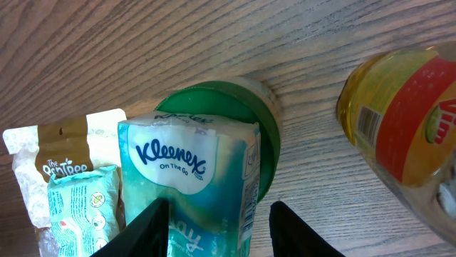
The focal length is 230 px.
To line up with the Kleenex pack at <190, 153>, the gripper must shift left.
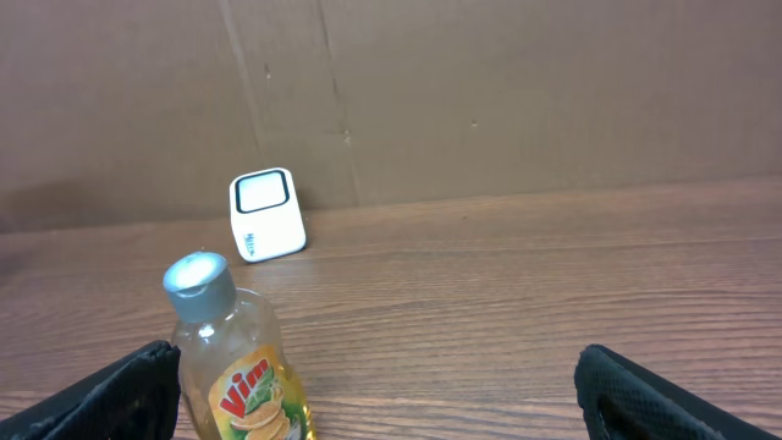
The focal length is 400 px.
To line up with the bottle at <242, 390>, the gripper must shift left.
